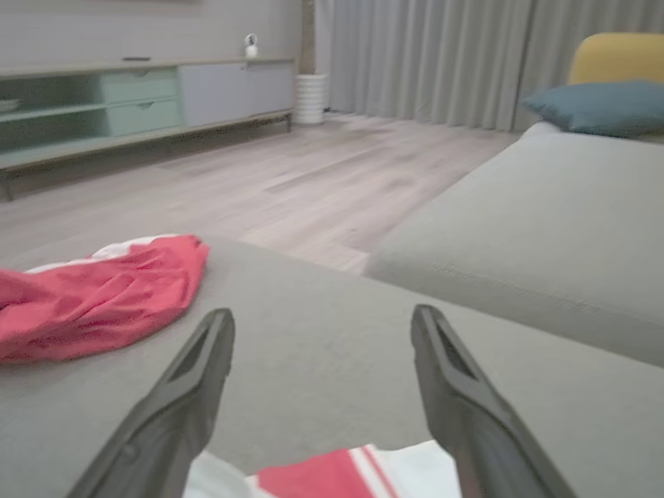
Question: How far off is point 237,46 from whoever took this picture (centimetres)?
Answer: 316 centimetres.

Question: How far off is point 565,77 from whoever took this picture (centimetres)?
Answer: 329 centimetres.

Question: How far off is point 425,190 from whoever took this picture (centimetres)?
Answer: 208 centimetres.

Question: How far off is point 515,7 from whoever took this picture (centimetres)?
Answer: 331 centimetres.

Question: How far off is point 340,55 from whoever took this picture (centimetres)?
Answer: 413 centimetres.

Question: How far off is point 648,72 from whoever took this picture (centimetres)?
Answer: 231 centimetres.

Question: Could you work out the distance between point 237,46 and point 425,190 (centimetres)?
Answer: Close to 191 centimetres.

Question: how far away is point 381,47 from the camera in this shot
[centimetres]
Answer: Point 381,47 sits about 393 centimetres away.

